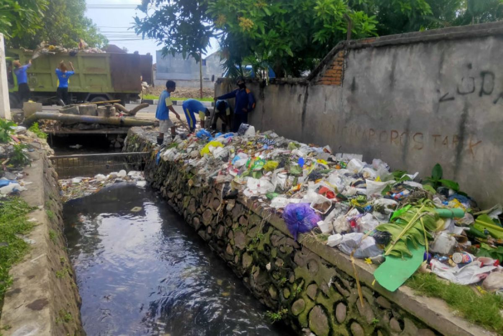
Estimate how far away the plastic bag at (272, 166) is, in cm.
533.6
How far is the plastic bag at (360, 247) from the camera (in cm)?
310.7
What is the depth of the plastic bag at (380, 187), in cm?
404.3
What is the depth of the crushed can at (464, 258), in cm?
293.2
